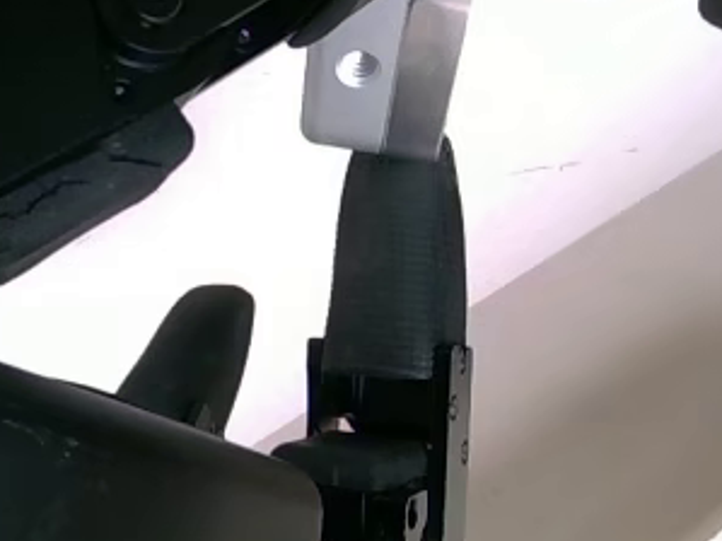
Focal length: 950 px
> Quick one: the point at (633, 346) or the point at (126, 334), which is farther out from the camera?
Farther: the point at (633, 346)
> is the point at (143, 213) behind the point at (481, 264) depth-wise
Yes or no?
No
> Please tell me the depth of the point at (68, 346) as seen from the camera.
It's roughly 15.2 inches from the lens.
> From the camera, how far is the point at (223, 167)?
The camera is 13.8 inches from the point at (223, 167).
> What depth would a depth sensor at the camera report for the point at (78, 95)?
About 3.2 inches.
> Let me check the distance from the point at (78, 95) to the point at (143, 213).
Around 10.3 inches.
